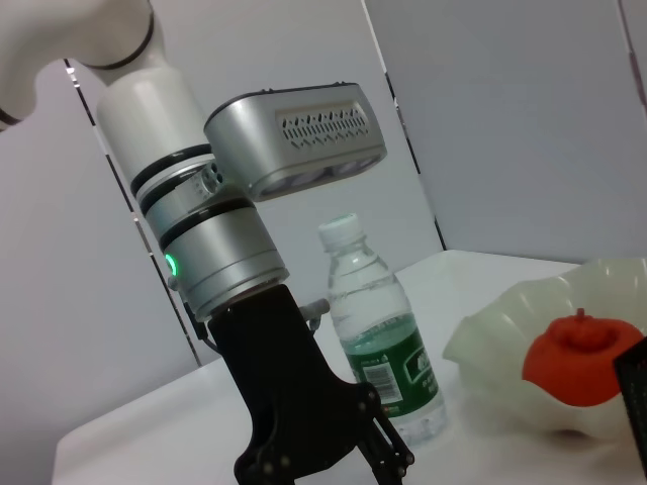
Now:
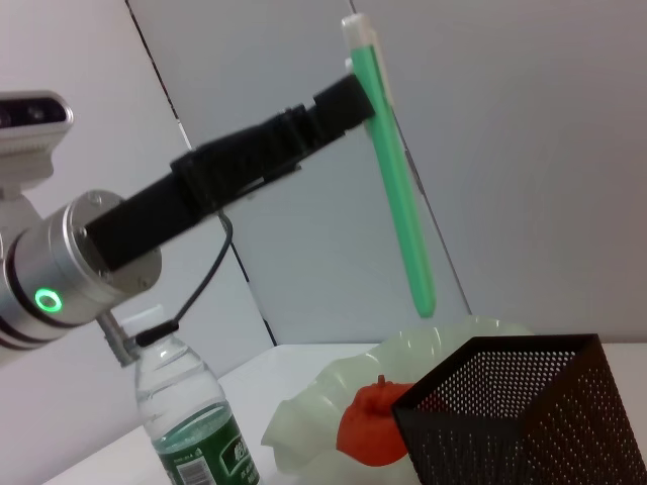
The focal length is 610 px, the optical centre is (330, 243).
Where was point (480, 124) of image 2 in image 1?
out of view
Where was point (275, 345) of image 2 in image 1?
[445, 248]
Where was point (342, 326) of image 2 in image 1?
[522, 239]
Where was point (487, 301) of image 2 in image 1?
out of view
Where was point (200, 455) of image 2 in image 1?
[386, 361]
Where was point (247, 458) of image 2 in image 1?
[428, 368]
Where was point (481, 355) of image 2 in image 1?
out of view
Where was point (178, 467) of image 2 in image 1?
[364, 368]
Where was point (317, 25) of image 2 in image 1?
out of view
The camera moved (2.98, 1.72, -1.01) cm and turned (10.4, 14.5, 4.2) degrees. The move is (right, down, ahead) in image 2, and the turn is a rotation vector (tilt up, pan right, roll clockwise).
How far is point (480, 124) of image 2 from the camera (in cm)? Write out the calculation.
In image 1: out of view, so can't triangulate
Depth: about 54.3 cm
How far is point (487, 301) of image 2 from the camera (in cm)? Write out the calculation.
In image 1: out of view, so can't triangulate
Depth: about 61.5 cm
